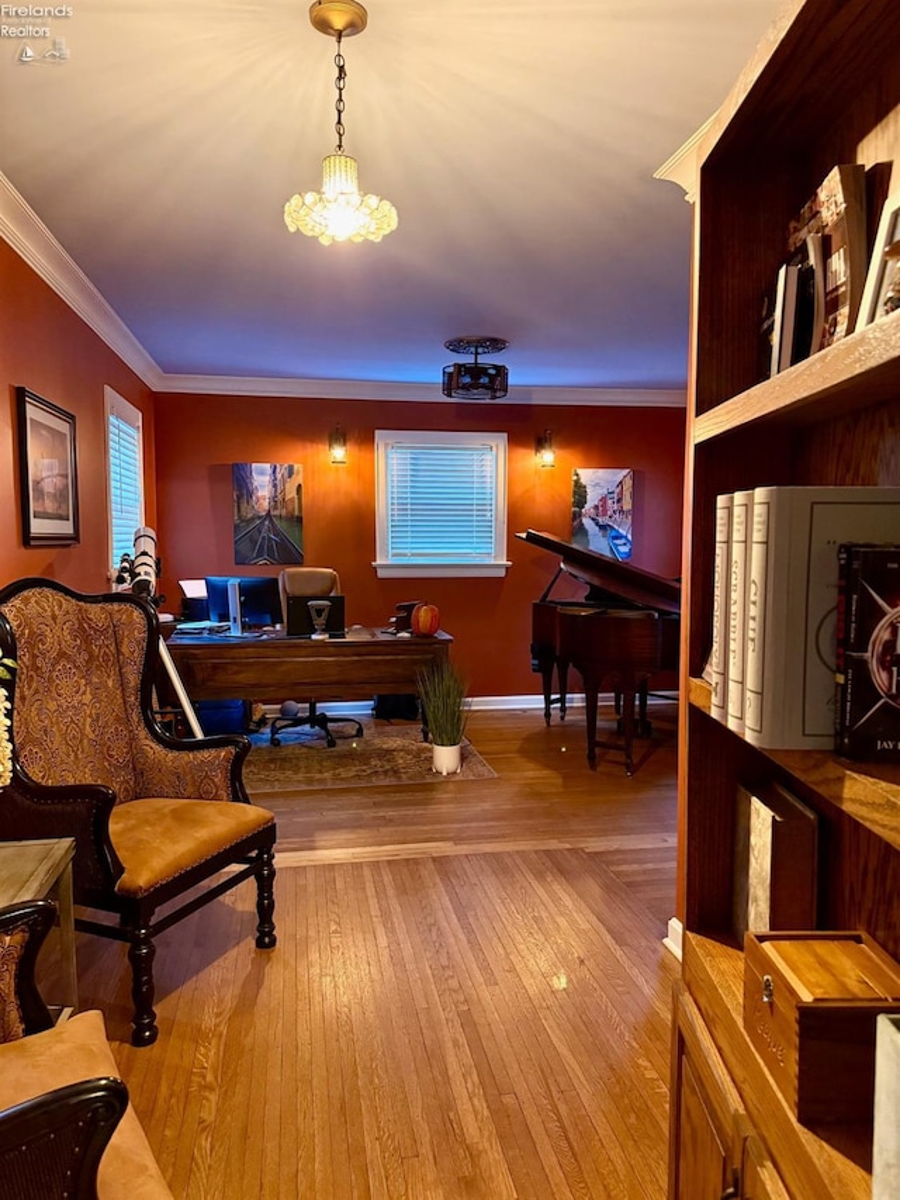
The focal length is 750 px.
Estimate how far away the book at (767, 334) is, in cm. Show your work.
Endpoints: (775, 277), (768, 378)
Physical size ≈ 15.8 cm
Size in the image = √((775 - 768)² + (378 - 277)²) = 101 px
Depth = focal length · physical size / size in the image = 750 · 15.8 / 101 = 117.3 cm
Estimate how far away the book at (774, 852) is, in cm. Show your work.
Endpoints: (777, 783), (774, 931)
Physical size ≈ 22.4 cm
Size in the image = √((777 - 774)² + (931 - 783)²) = 148 px
Depth = focal length · physical size / size in the image = 750 · 22.4 / 148 = 113.5 cm
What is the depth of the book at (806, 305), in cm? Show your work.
Endpoints: (810, 234), (808, 356)
Physical size ≈ 16.7 cm
Size in the image = √((810 - 808)² + (356 - 234)²) = 122 px
Depth = focal length · physical size / size in the image = 750 · 16.7 / 122 = 102.7 cm
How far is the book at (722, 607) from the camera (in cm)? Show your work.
Endpoints: (723, 494), (716, 717)
Physical size ≈ 30.1 cm
Size in the image = √((723 - 716)² + (717 - 494)²) = 223 px
Depth = focal length · physical size / size in the image = 750 · 30.1 / 223 = 101.2 cm
